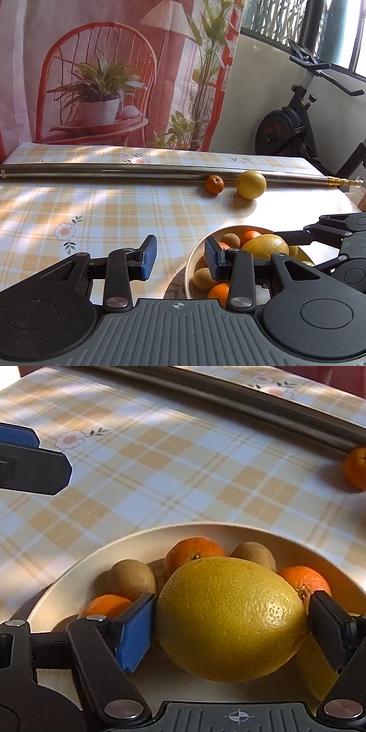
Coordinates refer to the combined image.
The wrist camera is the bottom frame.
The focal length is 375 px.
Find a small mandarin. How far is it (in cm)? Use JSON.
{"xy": [363, 468], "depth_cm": 28.3}
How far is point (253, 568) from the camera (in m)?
0.134
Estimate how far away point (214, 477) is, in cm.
29.7
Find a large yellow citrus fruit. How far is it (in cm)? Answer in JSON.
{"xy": [231, 621], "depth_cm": 11.4}
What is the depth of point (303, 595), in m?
0.181
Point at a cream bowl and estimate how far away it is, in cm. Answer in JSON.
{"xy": [61, 592], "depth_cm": 18.6}
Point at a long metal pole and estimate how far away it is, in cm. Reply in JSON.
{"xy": [231, 397], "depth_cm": 35.3}
